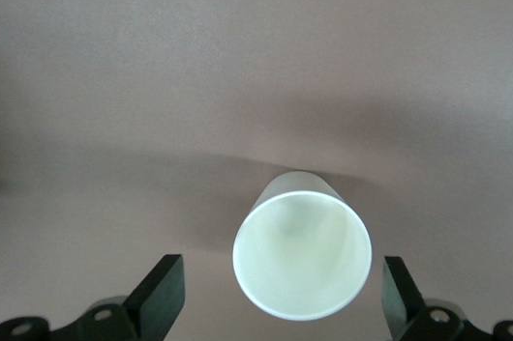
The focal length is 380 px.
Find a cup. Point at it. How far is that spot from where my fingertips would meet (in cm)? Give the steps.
Where the fingertips would meet: at (282, 280), depth: about 16.4 cm
Cup: at (310, 223), depth: about 28.7 cm
Ahead = object depth - fingertip depth = 28.7 - 16.4 = 12.3 cm
Right of the fingertips: about 1.4 cm
Down from the fingertips: about 0.3 cm
Total distance = sqrt(ahead^2 + right^2 + down^2) = sqrt(12.3^2 + 1.4^2 + 0.3^2) = 12.4 cm
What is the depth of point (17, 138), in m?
0.27
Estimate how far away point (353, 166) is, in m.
0.29
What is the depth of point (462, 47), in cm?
27.5
